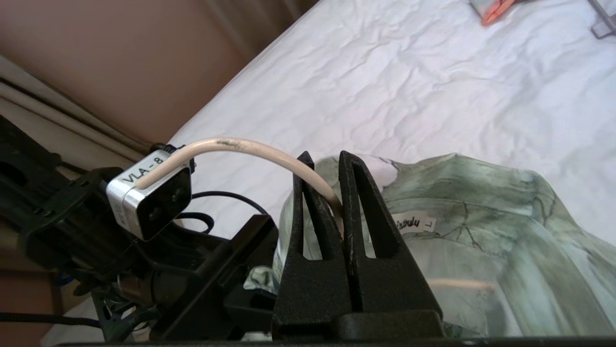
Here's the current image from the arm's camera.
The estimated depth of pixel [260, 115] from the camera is 80 centimetres.
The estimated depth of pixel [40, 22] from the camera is 115 centimetres.
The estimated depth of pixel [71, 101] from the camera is 136 centimetres.
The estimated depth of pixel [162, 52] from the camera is 144 centimetres.
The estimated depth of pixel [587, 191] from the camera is 44 centimetres.
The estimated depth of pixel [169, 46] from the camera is 144 centimetres.
